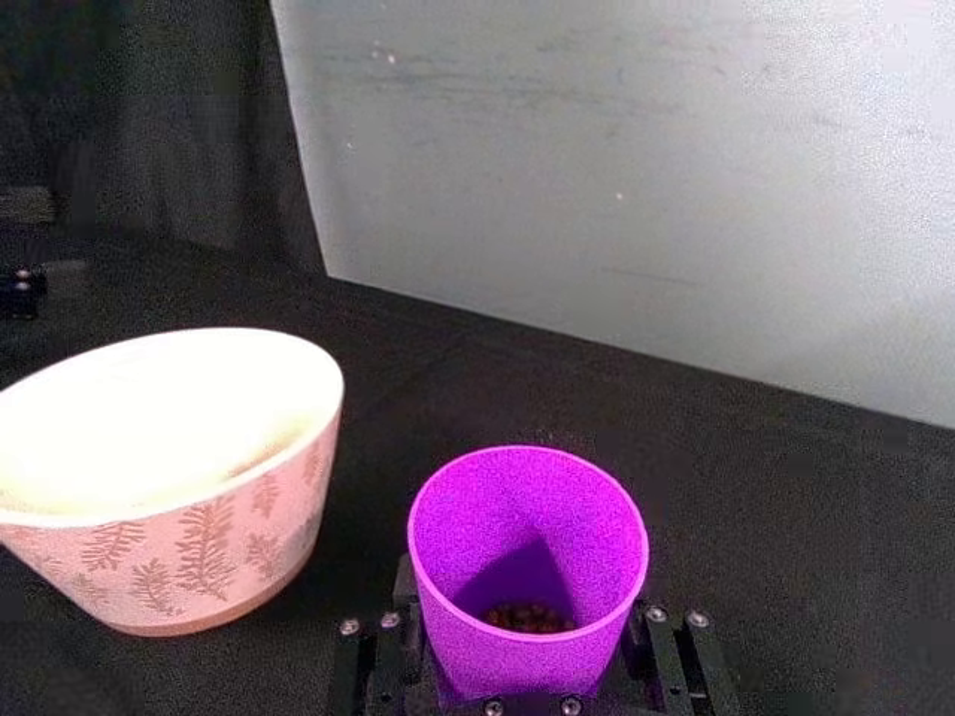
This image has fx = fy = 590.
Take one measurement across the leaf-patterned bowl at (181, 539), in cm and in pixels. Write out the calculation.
Real span ≈ 13.2 cm
Edge pixels: (172, 333), (172, 636)
Span in pixels = 636 - 333 = 303 px
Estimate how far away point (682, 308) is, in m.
0.709
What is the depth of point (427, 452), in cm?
32.7
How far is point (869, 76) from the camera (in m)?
0.528
